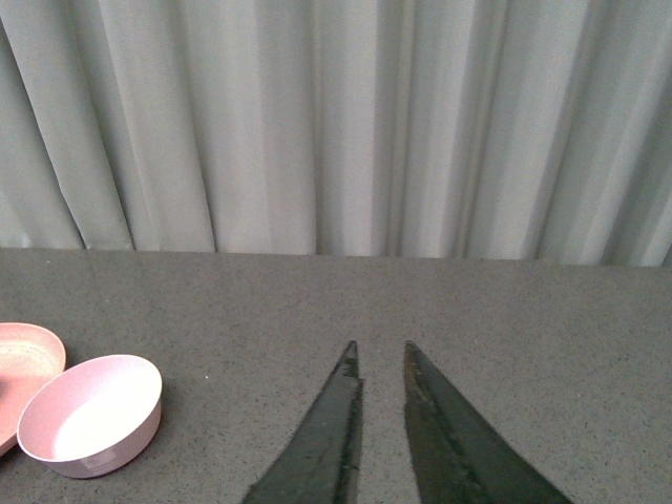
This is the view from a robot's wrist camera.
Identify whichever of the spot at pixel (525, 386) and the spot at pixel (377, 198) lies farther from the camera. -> spot at pixel (377, 198)
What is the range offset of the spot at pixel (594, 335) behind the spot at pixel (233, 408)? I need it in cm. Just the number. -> 10.1
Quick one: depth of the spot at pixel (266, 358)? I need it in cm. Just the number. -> 50.5
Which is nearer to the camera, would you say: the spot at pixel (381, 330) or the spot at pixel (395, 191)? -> spot at pixel (381, 330)
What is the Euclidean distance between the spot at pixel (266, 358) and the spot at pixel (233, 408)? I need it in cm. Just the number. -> 7.8
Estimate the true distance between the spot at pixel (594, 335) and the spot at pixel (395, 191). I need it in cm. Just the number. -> 35.6
